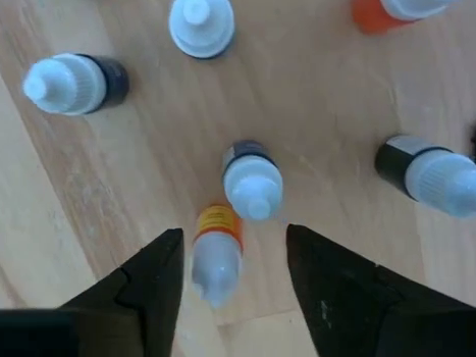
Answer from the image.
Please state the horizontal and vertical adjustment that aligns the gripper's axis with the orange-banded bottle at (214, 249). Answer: 0.006 m to the left / 0.002 m down
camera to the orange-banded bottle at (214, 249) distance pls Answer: 0.105 m
